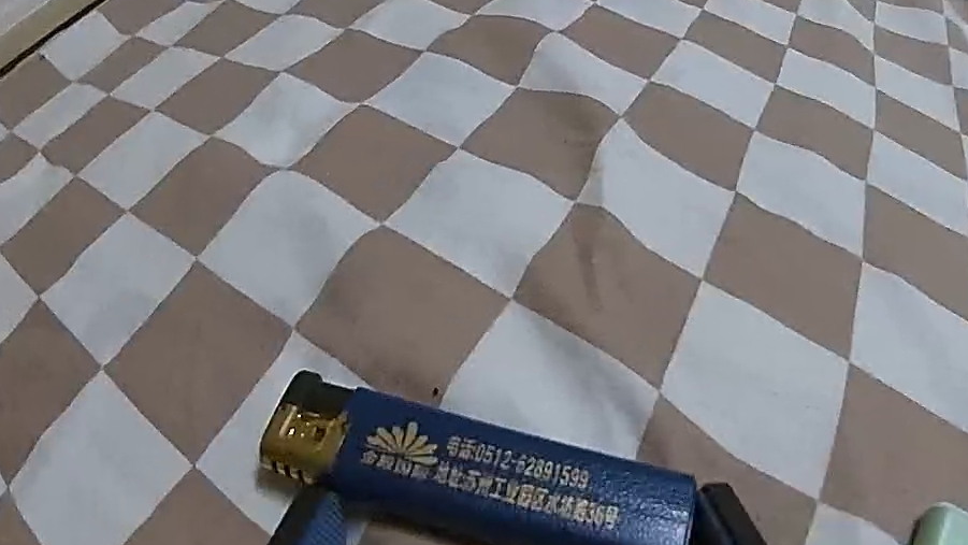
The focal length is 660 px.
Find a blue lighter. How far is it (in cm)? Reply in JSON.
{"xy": [518, 492], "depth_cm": 10.8}
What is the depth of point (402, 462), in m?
0.11
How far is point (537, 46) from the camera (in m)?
0.22
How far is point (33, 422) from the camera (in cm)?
12.8
